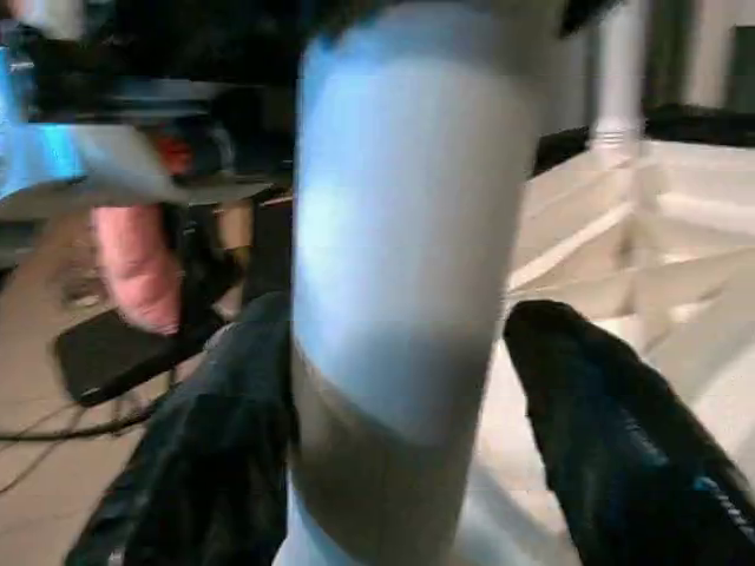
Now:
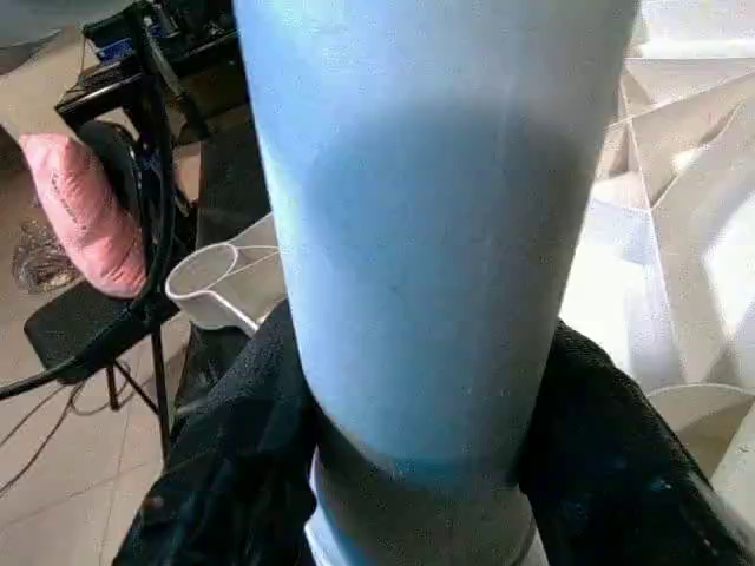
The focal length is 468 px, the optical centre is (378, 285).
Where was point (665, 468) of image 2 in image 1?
on the gripper
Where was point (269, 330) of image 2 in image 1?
on the gripper
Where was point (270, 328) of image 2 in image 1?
on the gripper
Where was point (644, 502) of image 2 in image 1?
on the gripper
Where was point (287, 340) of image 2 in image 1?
on the gripper
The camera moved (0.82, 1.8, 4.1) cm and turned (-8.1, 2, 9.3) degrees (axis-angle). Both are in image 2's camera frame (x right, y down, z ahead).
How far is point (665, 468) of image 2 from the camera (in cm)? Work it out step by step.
Same point in image 1: it moves with the camera, so can't triangulate
Depth ≈ 6.1 cm
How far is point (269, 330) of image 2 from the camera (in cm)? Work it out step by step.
Same point in image 1: it moves with the camera, so can't triangulate
Depth ≈ 8.3 cm
